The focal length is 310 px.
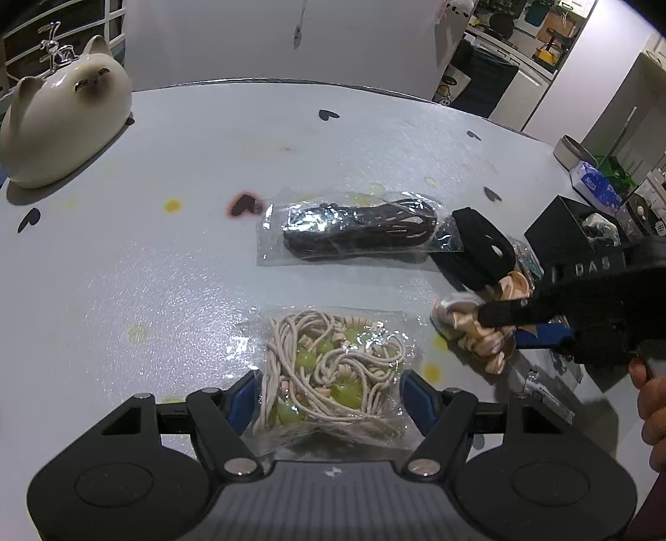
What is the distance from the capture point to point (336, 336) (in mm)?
146

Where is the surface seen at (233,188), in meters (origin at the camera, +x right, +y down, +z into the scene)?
(-0.082, -0.096, 0.238)

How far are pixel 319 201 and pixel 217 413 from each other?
0.206m

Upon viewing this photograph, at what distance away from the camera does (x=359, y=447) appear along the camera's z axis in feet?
0.508

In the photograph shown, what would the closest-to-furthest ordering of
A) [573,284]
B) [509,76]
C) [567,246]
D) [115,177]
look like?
[573,284] → [115,177] → [567,246] → [509,76]

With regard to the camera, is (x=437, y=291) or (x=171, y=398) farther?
(x=437, y=291)

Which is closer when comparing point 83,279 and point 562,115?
point 83,279

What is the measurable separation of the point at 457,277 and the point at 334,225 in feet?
0.355

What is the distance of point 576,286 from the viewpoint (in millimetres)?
123

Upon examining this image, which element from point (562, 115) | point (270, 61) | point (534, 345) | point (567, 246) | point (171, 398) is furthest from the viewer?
point (562, 115)

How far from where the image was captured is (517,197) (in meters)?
0.354

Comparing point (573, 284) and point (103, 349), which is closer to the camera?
point (573, 284)

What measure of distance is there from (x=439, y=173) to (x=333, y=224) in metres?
0.189

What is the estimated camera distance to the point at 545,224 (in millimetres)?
281

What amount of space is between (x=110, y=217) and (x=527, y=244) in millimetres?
417

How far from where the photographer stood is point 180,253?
7.76 inches

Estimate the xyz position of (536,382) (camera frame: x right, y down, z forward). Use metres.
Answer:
(0.169, 0.065, 0.210)

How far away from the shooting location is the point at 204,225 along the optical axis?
21.3 cm

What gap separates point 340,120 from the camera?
13.21 inches

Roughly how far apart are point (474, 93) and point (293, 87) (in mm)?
1158

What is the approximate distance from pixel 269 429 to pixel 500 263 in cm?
20.5

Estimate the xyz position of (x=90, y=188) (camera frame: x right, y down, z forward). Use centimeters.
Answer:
(-22.1, -10.6, 20.6)

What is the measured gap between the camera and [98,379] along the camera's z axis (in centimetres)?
14.2
